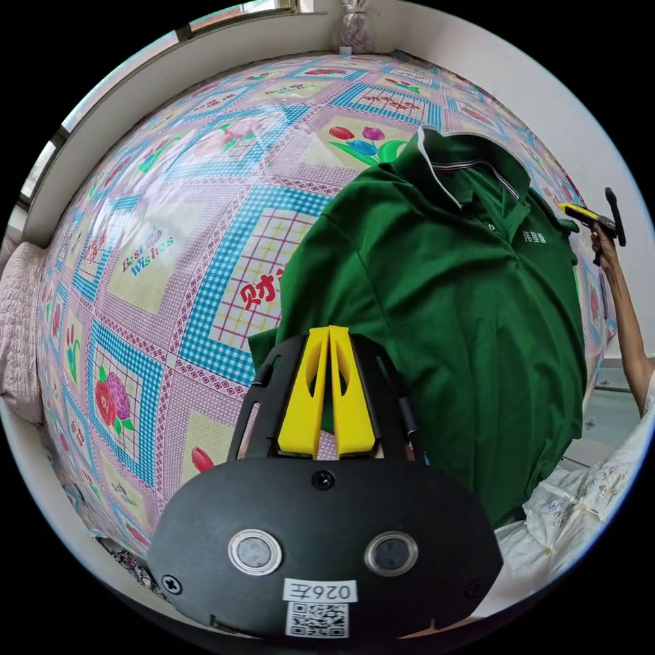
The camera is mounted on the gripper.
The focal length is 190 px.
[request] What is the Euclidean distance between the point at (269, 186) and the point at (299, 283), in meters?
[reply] approximately 0.174 meters
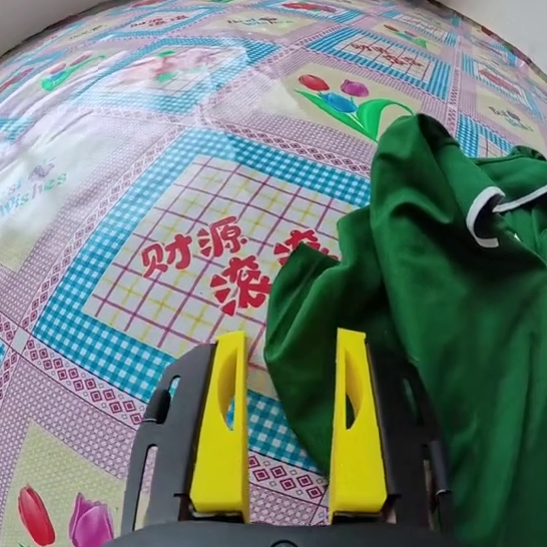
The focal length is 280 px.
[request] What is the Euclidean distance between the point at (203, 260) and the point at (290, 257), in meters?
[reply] approximately 0.071 meters
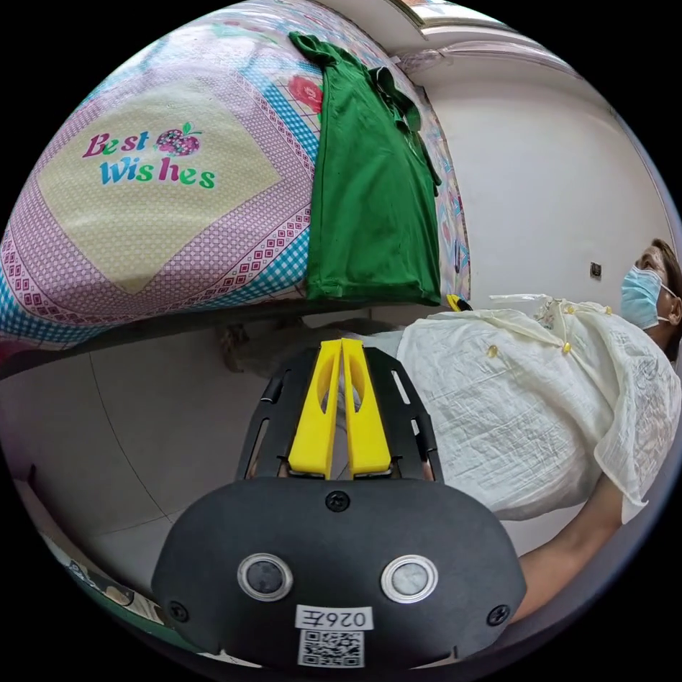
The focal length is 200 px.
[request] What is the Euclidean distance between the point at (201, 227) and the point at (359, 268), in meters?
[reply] approximately 0.231 meters
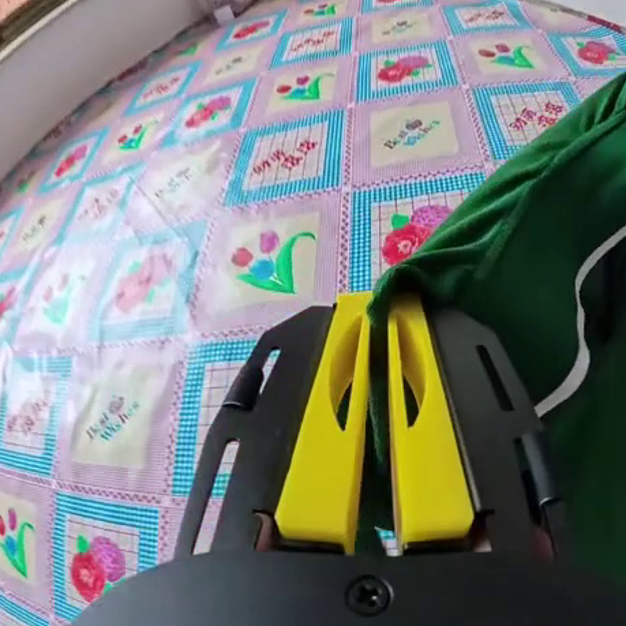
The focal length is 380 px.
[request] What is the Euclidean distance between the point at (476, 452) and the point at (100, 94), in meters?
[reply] approximately 2.006 meters
